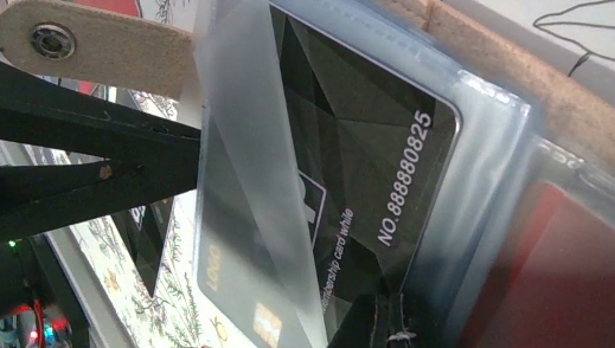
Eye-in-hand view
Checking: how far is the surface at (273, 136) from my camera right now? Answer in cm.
Approximately 9.8cm.
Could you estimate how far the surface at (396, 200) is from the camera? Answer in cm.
It's about 8.1cm away.
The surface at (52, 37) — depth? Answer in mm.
123mm from the camera.
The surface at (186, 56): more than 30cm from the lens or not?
no
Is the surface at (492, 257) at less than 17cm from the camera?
yes
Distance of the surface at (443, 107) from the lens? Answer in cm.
Looks like 6.9cm.
